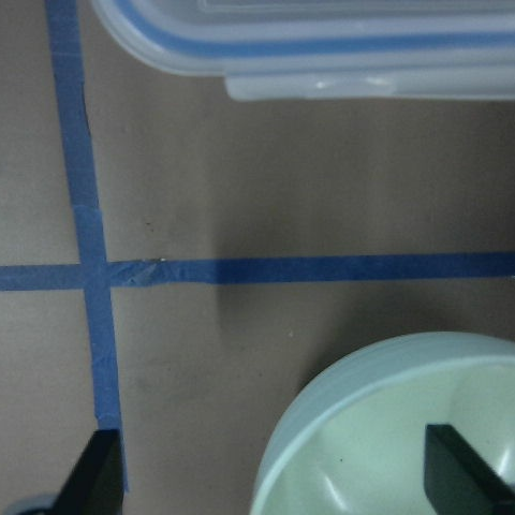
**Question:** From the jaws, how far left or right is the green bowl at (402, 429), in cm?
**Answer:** It's 5.8 centimetres to the right.

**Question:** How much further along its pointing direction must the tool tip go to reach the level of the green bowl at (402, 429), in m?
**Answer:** The green bowl at (402, 429): 0.042 metres.

